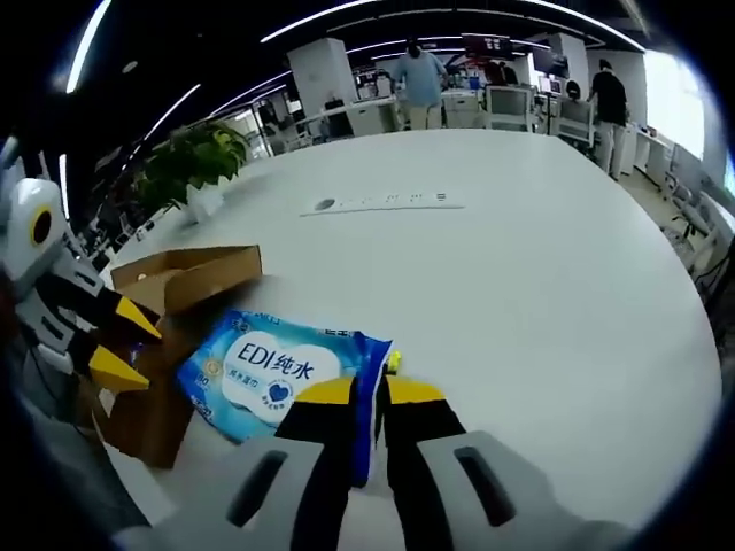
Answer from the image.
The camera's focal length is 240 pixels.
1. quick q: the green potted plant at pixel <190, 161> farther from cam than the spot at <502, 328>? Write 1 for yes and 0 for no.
1
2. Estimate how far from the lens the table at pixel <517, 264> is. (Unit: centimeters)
23.7 centimeters
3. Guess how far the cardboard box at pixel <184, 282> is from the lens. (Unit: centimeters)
18.2 centimeters
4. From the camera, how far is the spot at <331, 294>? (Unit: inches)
10.5 inches
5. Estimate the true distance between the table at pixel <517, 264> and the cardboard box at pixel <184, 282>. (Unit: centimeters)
34.8 centimeters
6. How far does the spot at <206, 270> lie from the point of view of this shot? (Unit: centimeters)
20.9 centimeters
